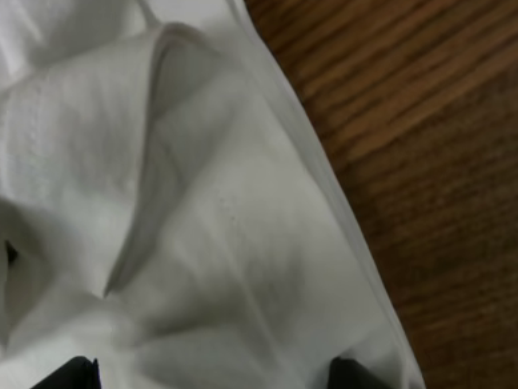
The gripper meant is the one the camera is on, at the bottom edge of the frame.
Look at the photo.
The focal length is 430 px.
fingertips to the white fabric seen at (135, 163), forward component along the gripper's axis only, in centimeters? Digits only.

3.3

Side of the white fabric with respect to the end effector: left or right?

left

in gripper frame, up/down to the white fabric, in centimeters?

up: 3.9

